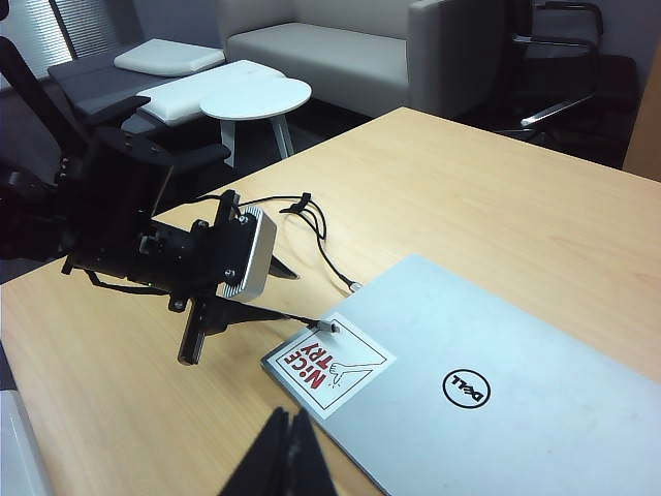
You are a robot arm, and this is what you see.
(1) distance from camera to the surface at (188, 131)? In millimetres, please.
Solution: Approximately 2350 millimetres
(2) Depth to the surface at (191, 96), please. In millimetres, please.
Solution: Approximately 2270 millimetres
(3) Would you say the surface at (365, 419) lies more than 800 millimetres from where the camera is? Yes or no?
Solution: No
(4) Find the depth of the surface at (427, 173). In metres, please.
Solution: Approximately 0.766 metres
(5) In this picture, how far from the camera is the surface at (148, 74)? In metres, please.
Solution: Approximately 2.952 metres
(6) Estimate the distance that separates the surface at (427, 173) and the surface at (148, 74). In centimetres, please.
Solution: Approximately 272.8 centimetres
